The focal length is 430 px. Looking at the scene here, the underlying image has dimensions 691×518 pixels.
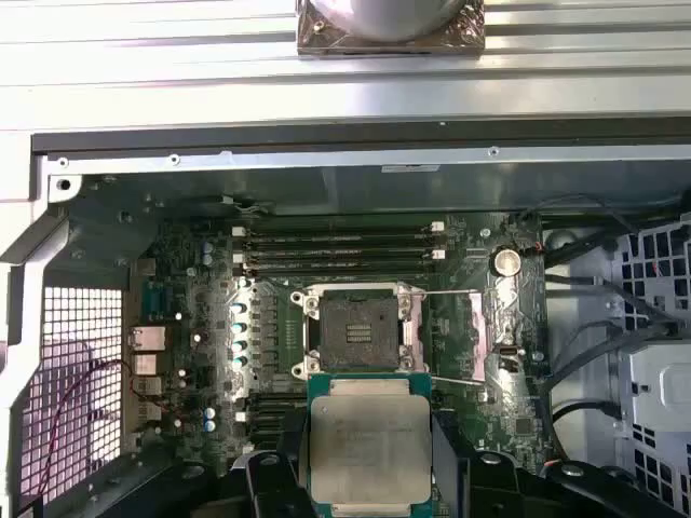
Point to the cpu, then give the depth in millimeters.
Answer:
[366,442], 155 millimeters

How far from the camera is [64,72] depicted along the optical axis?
35.4 centimetres

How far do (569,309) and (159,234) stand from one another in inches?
12.92

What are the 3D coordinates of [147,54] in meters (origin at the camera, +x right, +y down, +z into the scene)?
(-0.167, -0.179, 0.362)

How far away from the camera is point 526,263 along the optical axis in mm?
327

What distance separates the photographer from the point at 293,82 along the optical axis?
0.363m

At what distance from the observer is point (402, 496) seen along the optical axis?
0.153 meters

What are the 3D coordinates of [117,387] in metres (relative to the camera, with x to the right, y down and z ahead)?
(-0.151, 0.083, 0.285)

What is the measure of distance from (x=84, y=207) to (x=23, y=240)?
1.22 inches

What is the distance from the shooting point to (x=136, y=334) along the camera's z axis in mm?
299

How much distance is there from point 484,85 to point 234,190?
0.230 metres

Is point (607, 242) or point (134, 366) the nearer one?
point (134, 366)

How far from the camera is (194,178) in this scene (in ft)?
0.786

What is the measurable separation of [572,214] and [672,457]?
182 millimetres

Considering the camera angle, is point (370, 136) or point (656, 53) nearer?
point (370, 136)

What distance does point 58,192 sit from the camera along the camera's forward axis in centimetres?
18.9

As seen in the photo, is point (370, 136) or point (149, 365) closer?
point (370, 136)

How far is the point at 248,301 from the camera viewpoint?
32.8 cm
